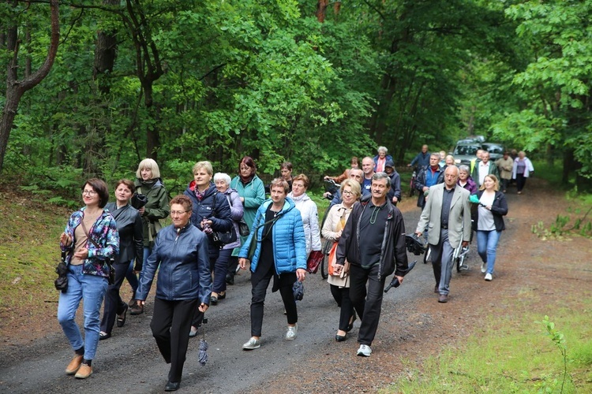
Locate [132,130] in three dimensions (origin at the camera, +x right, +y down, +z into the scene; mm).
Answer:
(-3685, -1501, 13836)

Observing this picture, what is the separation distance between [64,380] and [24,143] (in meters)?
10.8

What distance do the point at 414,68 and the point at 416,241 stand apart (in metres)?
19.0

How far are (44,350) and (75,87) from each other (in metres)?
9.69

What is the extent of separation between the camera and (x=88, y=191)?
6.11 metres

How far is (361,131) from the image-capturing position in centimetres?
2192

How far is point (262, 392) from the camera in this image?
588cm

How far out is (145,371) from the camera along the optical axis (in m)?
6.37

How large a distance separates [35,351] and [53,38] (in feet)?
16.4

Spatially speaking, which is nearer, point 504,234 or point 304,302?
point 304,302

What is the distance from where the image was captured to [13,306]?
28.2 ft

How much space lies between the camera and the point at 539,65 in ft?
56.0

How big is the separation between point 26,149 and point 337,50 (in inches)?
419

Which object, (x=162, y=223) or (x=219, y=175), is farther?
(x=162, y=223)

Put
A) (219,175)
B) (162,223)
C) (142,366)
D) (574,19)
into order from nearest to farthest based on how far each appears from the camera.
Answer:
(142,366) → (219,175) → (162,223) → (574,19)

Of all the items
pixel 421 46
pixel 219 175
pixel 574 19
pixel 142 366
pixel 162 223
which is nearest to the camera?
pixel 142 366

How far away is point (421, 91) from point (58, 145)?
2178 cm

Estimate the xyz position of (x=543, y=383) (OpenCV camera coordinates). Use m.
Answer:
(2.35, 1.77, 5.84)

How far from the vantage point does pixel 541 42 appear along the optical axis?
22.0 meters

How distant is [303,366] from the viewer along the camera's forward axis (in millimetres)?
6637

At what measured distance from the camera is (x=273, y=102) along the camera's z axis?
14000 millimetres

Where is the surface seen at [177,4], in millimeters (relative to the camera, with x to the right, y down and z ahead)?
(-2409, -3940, 12555)

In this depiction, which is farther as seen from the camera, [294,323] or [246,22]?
[246,22]
